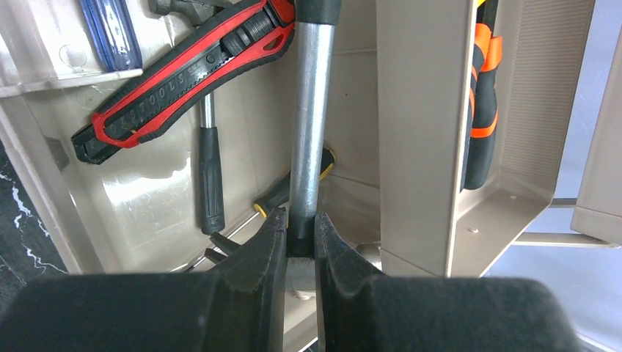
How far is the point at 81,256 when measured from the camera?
0.110 metres

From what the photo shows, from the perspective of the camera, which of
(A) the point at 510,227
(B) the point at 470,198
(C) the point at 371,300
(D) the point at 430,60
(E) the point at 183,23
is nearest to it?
(C) the point at 371,300

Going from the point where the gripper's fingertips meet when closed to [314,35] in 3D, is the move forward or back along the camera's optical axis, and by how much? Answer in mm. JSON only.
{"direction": "back", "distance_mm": 45}

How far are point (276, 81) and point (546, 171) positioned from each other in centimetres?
22.6

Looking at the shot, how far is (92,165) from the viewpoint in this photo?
0.188 m

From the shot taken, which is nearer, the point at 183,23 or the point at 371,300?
the point at 371,300

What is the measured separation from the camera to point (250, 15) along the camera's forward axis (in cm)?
19.1

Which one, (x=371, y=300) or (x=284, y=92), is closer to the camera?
(x=371, y=300)

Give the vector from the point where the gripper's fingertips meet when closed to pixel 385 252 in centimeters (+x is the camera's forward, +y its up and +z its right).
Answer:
(4.1, -2.7, 5.1)

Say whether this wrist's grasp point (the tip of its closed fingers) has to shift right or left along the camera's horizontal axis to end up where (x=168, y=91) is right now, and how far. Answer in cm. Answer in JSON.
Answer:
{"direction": "left", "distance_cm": 7.7}

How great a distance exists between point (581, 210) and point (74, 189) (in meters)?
0.322

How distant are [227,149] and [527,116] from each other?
0.233m

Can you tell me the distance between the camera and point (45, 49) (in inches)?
6.48

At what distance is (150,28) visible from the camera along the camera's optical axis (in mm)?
187

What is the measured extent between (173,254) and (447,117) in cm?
20.5

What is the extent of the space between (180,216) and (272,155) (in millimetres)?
87

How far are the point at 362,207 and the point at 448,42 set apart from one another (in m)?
0.175

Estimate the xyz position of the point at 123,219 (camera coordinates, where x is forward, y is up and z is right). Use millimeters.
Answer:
(207, -27, -119)

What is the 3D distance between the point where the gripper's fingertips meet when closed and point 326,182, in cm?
15.9

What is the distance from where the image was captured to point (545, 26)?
21.4 cm

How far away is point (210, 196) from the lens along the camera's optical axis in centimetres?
23.0

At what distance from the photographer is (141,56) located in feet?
0.595

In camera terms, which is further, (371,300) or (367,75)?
(367,75)

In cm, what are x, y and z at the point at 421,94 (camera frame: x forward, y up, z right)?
(13.9, 3.7, 5.1)

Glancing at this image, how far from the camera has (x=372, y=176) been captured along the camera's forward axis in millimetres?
263

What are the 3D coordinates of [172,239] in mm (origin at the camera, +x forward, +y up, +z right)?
(232, -44, -98)

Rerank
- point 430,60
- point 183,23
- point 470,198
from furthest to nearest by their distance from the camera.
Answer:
1. point 470,198
2. point 183,23
3. point 430,60
